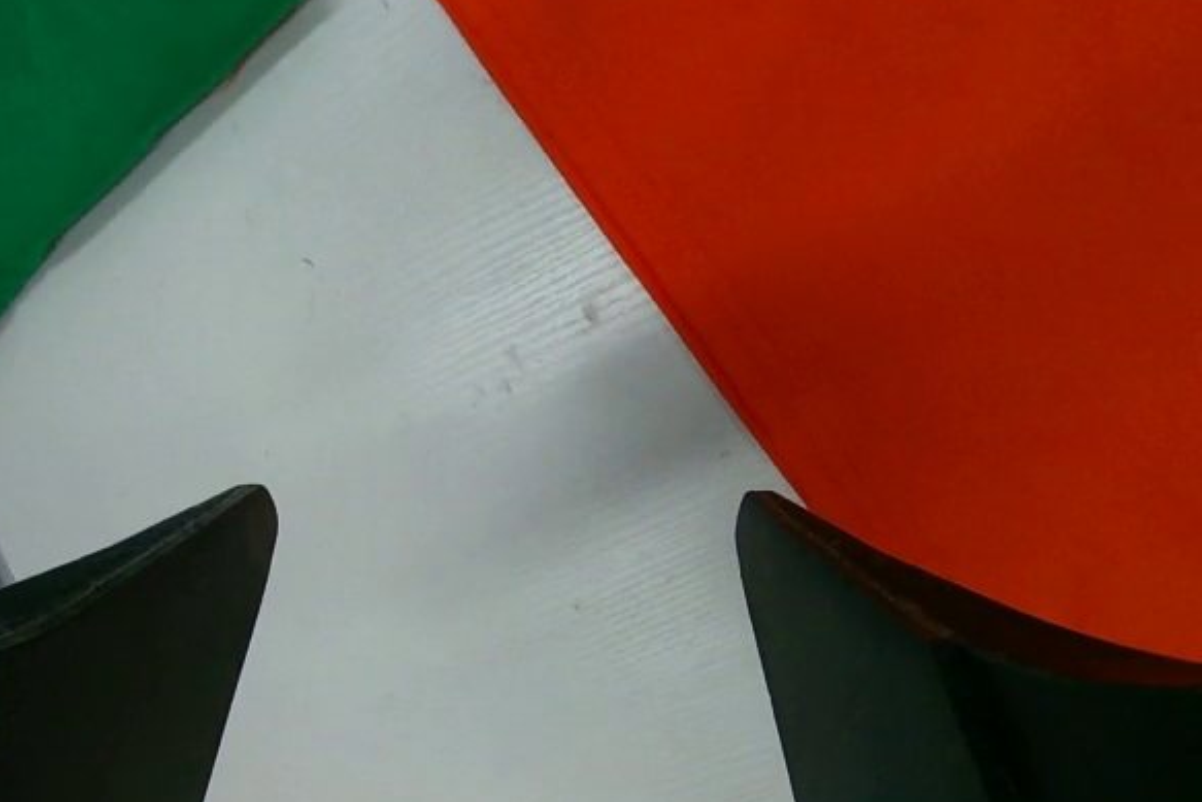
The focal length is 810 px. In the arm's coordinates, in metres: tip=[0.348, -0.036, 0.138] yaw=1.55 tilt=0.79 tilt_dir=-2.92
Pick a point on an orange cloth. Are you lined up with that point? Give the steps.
Orange cloth: pixel (883, 143)
Spot straight below the gripper: (604, 420)
Offset right in the picture ≈ 0.081 m
Offset up in the picture ≈ 0.085 m
Picture right, in the arm's axes = (cos(yaw), sin(yaw)) = (cos(1.55), sin(1.55)) = (0.021, 1.000)
Picture up, in the arm's axes = (-sin(yaw), cos(yaw)) = (-1.000, 0.021)
Move = offset right · picture right + offset up · picture up = 0.081 · (0.021, 1.000) + 0.085 · (-1.000, 0.021) = (-0.083, 0.083) m
Goal = tip + move = (0.348, -0.036) + (-0.083, 0.083) = (0.265, 0.047) m
Distance to move = √((-0.083)² + 0.083²) = 0.117 m
Lined up (within 0.02 m)? 0.117 ≥ 0.02, so no
